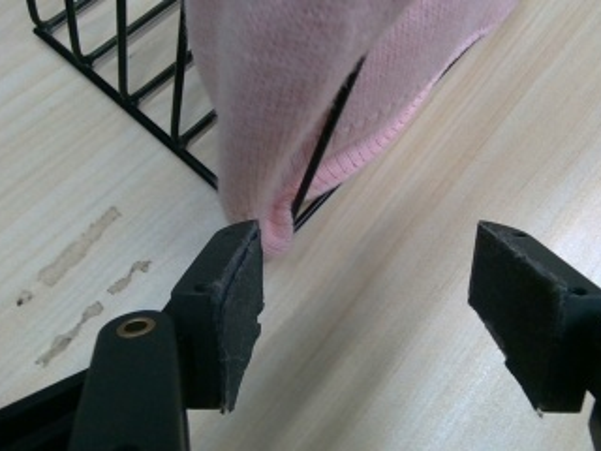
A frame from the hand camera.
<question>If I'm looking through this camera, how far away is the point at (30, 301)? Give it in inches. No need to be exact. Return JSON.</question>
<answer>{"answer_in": 7}</answer>
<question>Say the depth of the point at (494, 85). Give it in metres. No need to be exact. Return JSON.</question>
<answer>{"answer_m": 0.19}</answer>
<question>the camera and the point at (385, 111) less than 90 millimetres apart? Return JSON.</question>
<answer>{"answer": false}</answer>
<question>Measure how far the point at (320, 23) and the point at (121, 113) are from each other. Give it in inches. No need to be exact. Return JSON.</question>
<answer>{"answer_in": 6}</answer>
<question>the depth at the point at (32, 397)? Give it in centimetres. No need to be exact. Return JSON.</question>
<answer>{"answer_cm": 6}</answer>
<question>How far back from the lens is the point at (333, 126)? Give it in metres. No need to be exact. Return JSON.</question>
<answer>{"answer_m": 0.12}</answer>
